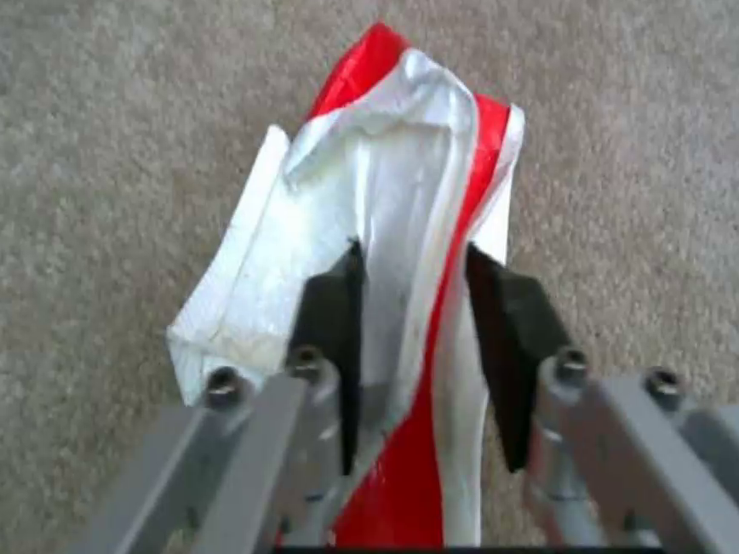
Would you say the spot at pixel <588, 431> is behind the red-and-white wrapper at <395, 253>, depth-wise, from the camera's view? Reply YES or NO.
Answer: NO.
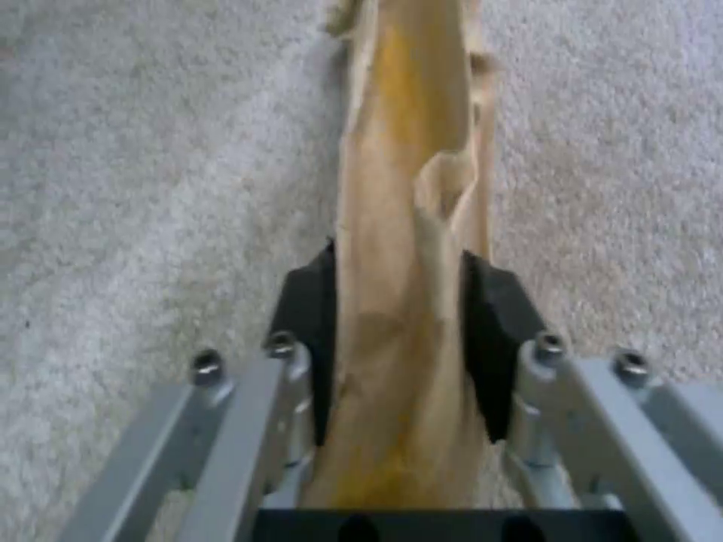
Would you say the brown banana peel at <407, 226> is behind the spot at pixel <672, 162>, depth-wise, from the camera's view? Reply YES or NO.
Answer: NO.
